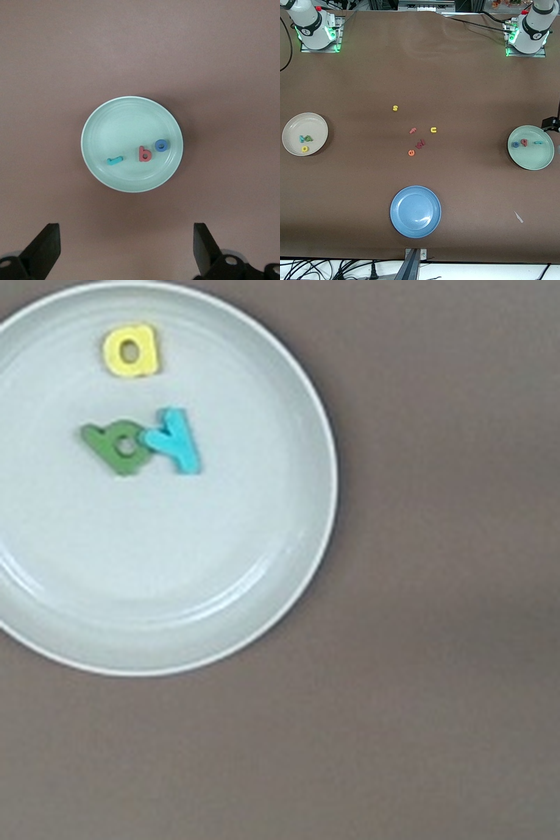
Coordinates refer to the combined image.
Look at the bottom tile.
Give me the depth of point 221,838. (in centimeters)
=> 61.2
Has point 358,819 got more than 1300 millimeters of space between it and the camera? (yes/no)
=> no
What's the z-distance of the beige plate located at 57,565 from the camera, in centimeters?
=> 55.1
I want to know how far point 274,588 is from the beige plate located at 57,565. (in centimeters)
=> 11.2
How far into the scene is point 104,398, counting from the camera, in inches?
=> 20.7
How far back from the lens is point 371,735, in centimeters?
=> 59.7
